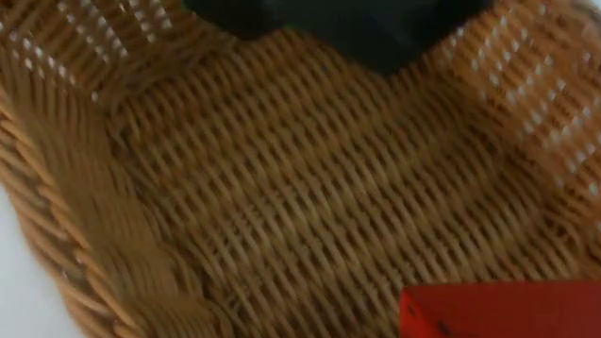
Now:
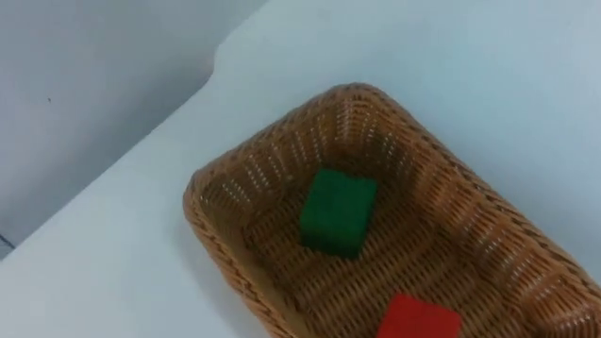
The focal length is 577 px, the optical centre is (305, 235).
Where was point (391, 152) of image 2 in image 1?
out of view
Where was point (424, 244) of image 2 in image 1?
[479, 179]
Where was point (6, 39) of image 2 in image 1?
out of view
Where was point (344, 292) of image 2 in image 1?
[310, 263]
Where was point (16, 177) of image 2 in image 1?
out of view
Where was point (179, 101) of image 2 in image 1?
out of view
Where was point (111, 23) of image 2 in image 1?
out of view
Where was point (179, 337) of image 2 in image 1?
out of view
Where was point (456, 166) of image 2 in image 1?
[586, 10]
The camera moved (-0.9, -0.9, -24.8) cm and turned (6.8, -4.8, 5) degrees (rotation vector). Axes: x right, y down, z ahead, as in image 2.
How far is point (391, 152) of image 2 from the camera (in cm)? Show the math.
Same point in image 1: out of view, so can't triangulate
Estimated depth ≈ 49.4 cm
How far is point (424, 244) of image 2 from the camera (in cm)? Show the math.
Same point in image 1: (479, 179)
Lens distortion: small
With the camera's turn undone = (479, 179) rotated by (-6.8, 4.8, -5) degrees = (529, 230)
Disparity in x = 529 − 424 = 105 px
Pixels from centre = 529 − 305 = 224 px
Depth = (focal length × move right − pixels from centre × move ahead) ÷ disparity = (577 × (-0.9) − 224 × (-24.8)) ÷ 105 = (-519.3 − (-5555.2)) ÷ 105 = 5035.9 ÷ 105 = 48.0 cm
